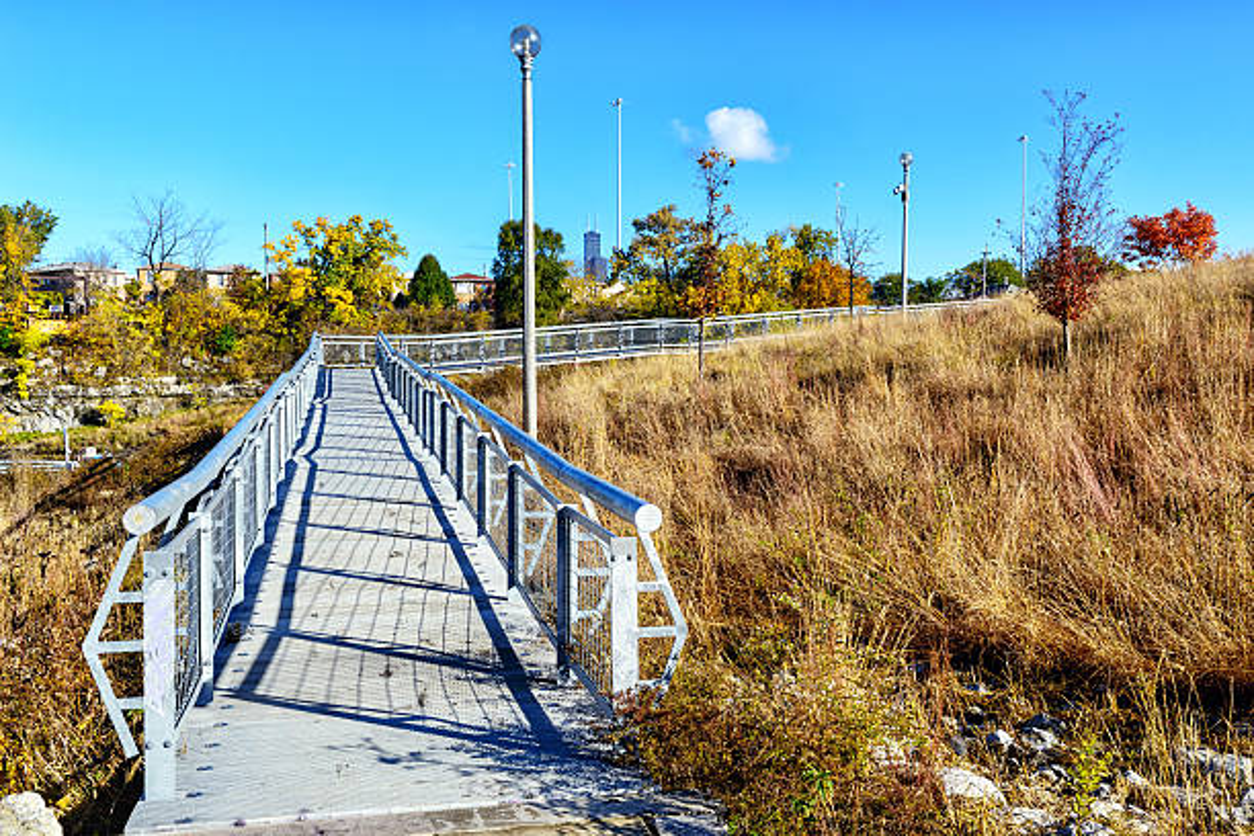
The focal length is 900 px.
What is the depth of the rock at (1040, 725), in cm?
452.3
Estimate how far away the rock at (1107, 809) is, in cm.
348.8
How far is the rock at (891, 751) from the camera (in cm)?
355.6
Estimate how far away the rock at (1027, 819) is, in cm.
341.6
